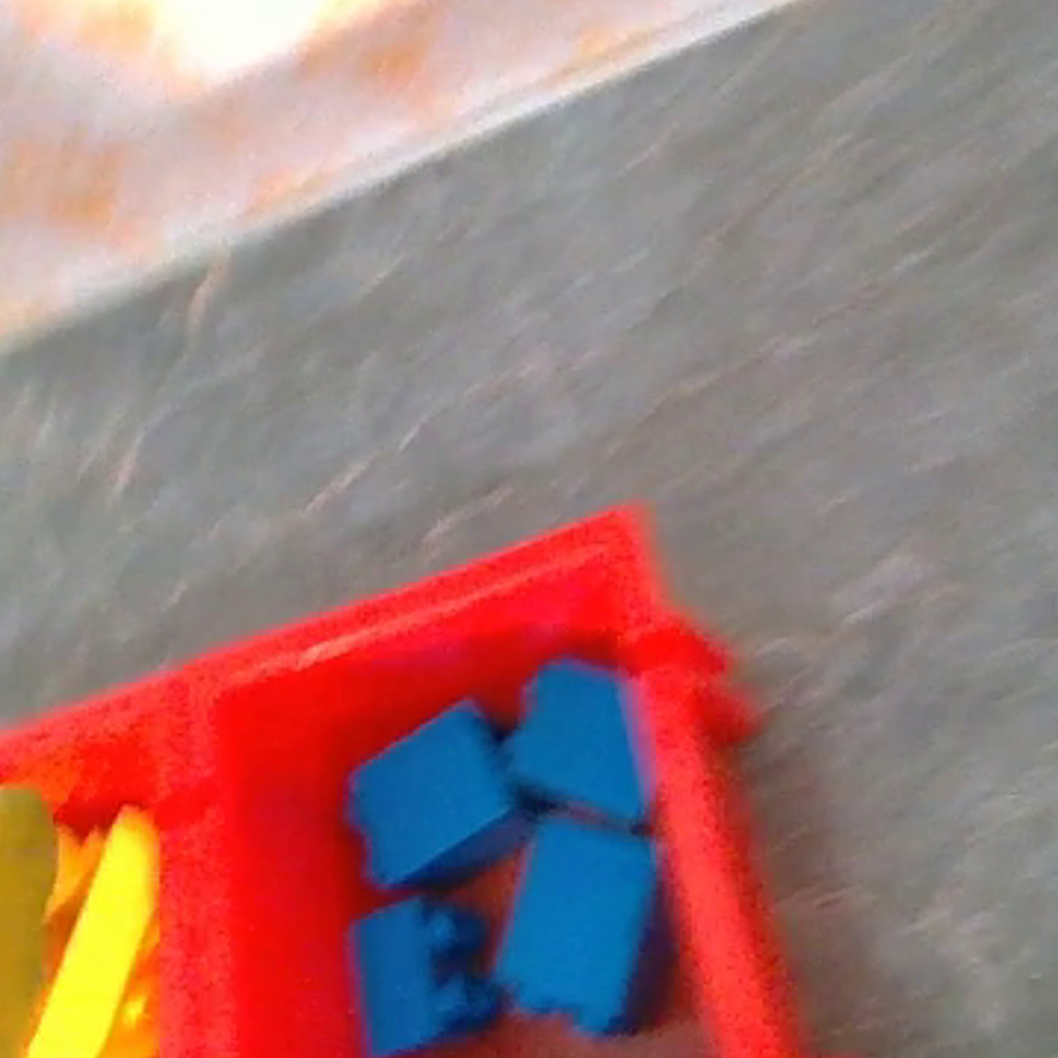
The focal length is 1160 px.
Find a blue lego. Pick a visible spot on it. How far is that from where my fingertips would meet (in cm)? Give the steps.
Where the fingertips would meet: pixel (625, 847), depth ≈ 9.3 cm
Blue lego: pixel (435, 808), depth ≈ 29.1 cm
Ahead = object depth − fingertip depth = 29.1 − 9.3 = 19.8 cm
Right of the fingertips ≈ -4.7 cm
Down from the fingertips ≈ 6.5 cm
Distance = √(ahead² + right² + down²) = √(19.8² + (-4.7)² + 6.5²) = 21.4 cm
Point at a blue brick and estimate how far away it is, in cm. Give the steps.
Position in the image: (586, 941)
Edge pixels: (512, 905), (663, 948)
Size in the image = √((663 − 512)² + (948 − 905)²) = 157 px
Real size ≈ 3.7 cm
Distance from the camera = focal length × real size ÷ size in the image = 1160 × 3.7 ÷ 157 = 27.3 cm
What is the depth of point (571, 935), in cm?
26.5
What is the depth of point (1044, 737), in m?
0.28
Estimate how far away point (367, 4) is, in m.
0.41
